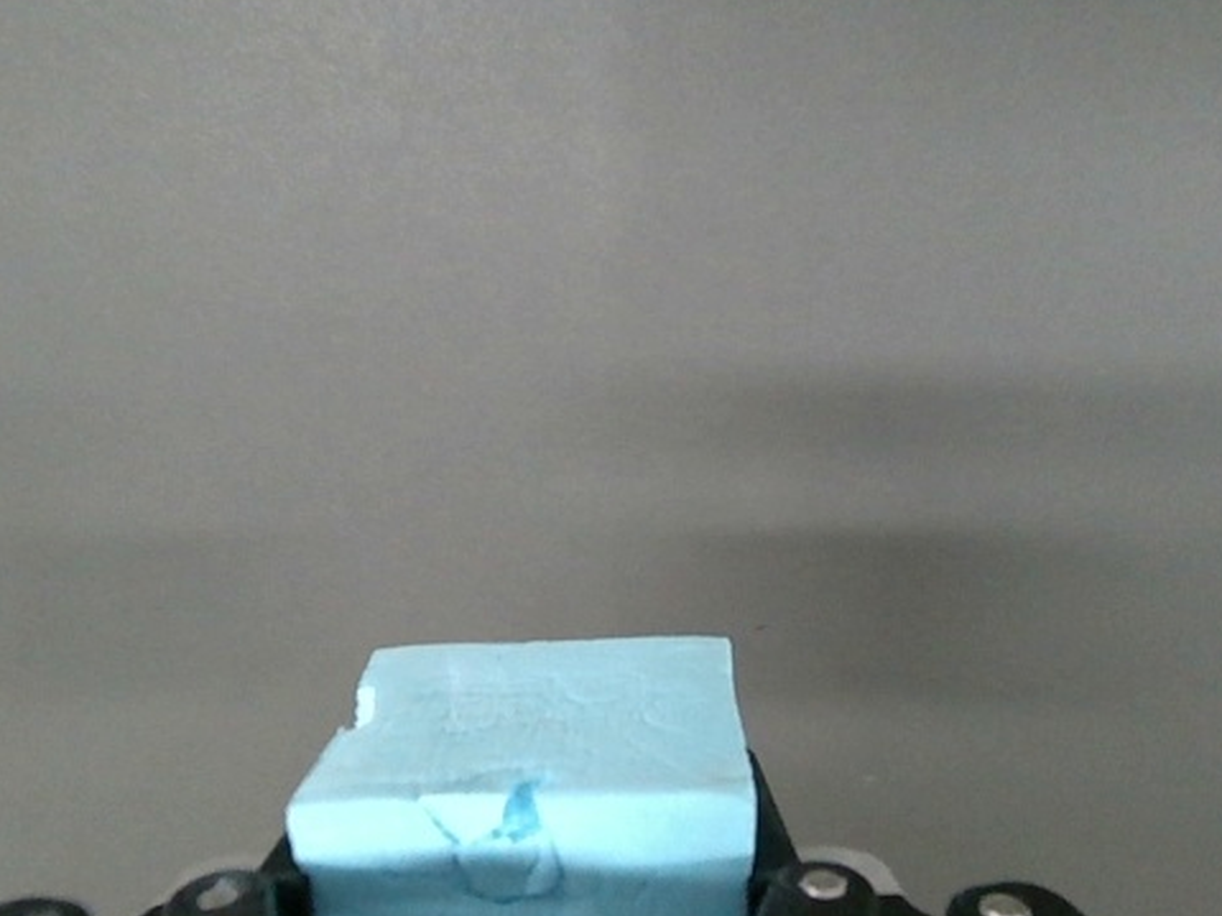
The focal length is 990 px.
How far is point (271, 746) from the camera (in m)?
0.428
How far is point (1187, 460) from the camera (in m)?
0.383
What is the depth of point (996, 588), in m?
0.398
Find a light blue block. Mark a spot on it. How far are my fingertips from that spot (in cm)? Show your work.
Where the fingertips would meet: at (550, 841), depth ≈ 16.4 cm
Light blue block: at (521, 838), depth ≈ 11.9 cm
Forward = object depth − fingertip depth = 11.9 − 16.4 = -4.5 cm
Right of the fingertips ≈ -0.1 cm
Down from the fingertips ≈ -1.8 cm
Distance = √(forward² + right² + down²) = √((-4.5)² + (-0.1)² + (-1.8)²) = 4.8 cm
